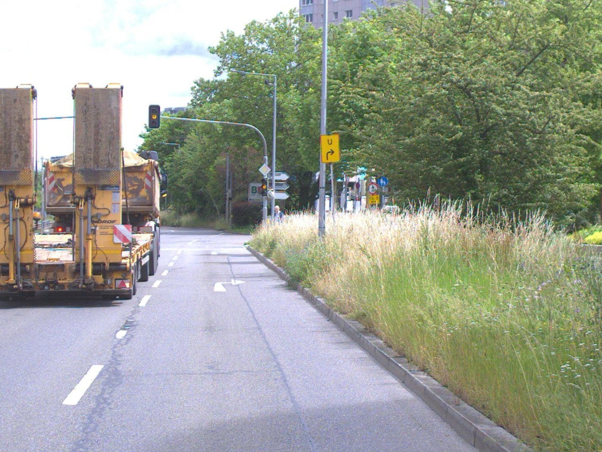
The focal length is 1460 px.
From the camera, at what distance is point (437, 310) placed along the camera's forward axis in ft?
42.5

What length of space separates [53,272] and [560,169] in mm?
14125

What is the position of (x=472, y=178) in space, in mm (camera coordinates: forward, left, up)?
(32760, -3852, 1059)

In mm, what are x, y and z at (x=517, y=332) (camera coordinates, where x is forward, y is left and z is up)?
(11006, -1631, -798)

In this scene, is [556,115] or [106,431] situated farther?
[556,115]

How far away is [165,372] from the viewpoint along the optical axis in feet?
45.2

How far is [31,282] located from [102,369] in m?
8.93

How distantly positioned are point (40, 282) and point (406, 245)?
7.16m

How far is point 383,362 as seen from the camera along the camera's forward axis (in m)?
14.5

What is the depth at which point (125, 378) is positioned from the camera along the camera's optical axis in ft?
43.9

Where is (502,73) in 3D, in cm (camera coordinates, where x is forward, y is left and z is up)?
(3159, -437, 328)

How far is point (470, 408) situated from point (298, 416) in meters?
1.35

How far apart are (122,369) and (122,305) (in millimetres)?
9411

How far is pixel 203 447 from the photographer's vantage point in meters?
9.34

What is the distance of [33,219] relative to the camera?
22503mm

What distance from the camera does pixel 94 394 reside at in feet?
39.8

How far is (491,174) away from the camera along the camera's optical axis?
32872 millimetres

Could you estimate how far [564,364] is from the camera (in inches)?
373

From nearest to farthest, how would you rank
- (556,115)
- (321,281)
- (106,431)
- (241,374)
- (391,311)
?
(106,431) → (241,374) → (391,311) → (321,281) → (556,115)

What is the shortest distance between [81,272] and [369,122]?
13.9m

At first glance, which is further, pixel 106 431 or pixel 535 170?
pixel 535 170

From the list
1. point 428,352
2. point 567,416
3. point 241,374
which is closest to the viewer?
point 567,416

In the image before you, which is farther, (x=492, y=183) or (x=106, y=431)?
(x=492, y=183)
